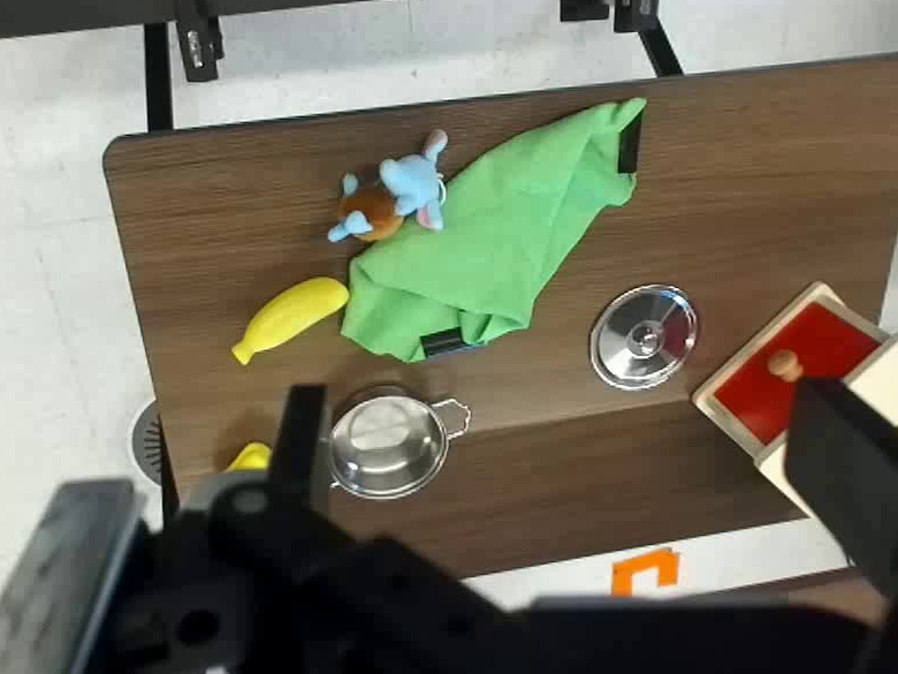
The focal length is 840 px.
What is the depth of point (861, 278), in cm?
74.3
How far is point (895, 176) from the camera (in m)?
0.70
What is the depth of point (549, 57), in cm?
129.9
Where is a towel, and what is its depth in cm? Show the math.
Position in the image: (438, 281)
Opposite edges: (369, 350), (619, 148)
Size in the image = √((619 − 369)² + (350 − 148)²) = 321 px
Actual size ≈ 24.7 cm
Depth = focal length × actual size / size in the image = 840 × 24.7 / 321 = 64.6 cm
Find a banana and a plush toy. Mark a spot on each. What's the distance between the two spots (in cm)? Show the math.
Banana: pixel (310, 298), depth ≈ 64.6 cm
Plush toy: pixel (377, 204), depth ≈ 60.4 cm
Offset in the image plane ≈ 8.5 cm
Depth offset = 64.6 − 60.4 = 4.2 cm
Straight-line distance = √(offset in the image plane² + depth offset²) = √(8.5² + 4.2²) = 9.5 cm
